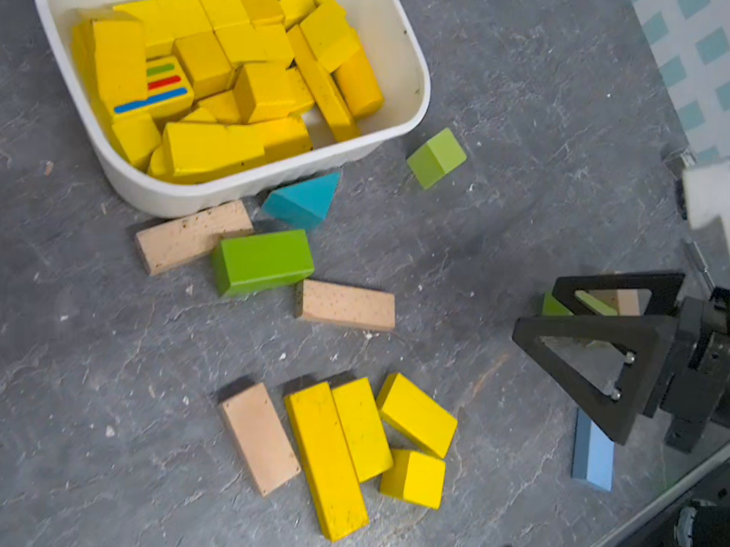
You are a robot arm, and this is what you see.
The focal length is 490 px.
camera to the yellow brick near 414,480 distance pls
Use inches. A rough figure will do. Roughly 13 inches
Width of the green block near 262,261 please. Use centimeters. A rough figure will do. Roughly 3 centimeters
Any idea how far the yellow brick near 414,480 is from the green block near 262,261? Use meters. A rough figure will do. Roughly 0.17 meters
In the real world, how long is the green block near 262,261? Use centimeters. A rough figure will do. Roughly 6 centimeters
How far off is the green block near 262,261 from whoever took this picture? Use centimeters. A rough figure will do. Roughly 31 centimeters
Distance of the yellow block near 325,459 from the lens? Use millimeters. Roughly 316 millimeters
